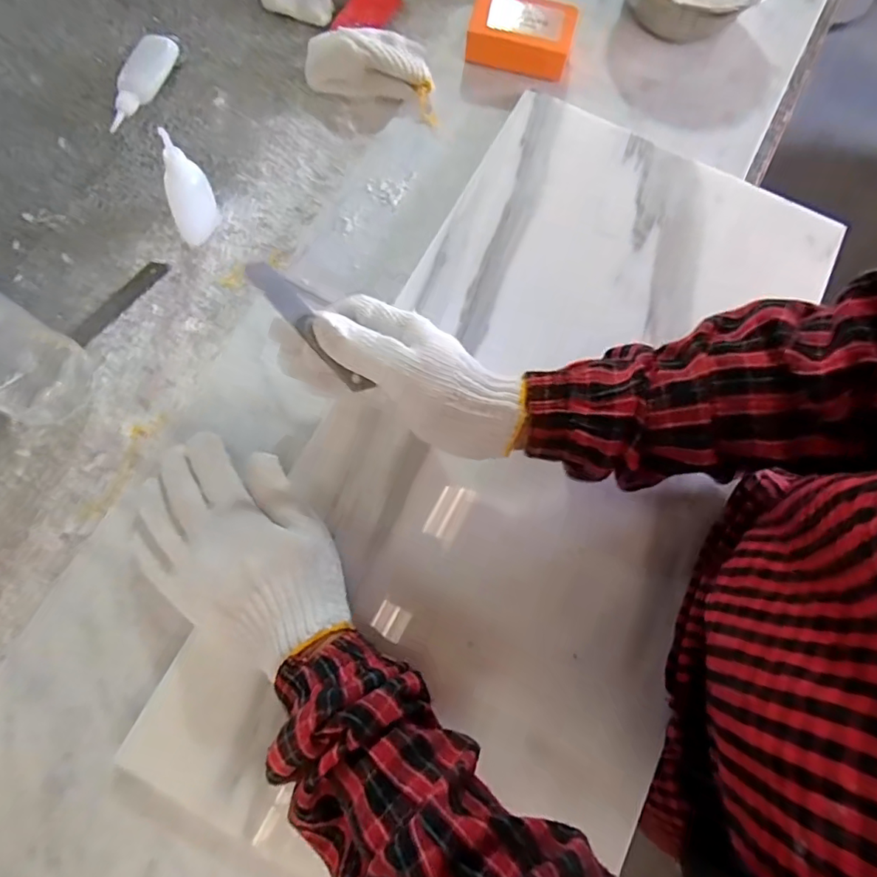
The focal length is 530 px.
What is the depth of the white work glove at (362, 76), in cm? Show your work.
Edge pixels: (307, 48), (434, 84)
True span across the view ≈ 11.9 cm
Span in pixels = √((434 - 307)² + (84 - 48)²) = 132 px
Depth = focal length × true span / span in pixels = 530 × 11.9 / 132 = 47.8 cm
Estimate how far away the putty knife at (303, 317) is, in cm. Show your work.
Edge pixels: (258, 261), (374, 387)
True span across the view ≈ 10.3 cm
Span in pixels = √((374 - 258)² + (387 - 261)²) = 171 px
Depth = focal length × true span / span in pixels = 530 × 10.3 / 171 = 31.9 cm
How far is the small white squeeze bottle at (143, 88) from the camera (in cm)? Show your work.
Edge pixels: (169, 36), (111, 133)
True span across the view ≈ 10.0 cm
Span in pixels = √((169 - 111)² + (133 - 36)²) = 113 px
Depth = focal length × true span / span in pixels = 530 × 10.0 / 113 = 46.9 cm
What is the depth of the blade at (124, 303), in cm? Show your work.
Edge pixels: (76, 342), (165, 262)
True span across the view ≈ 9.7 cm
Span in pixels = √((165 - 76)² + (342 - 262)²) = 120 px
Depth = focal length × true span / span in pixels = 530 × 9.7 / 120 = 42.8 cm
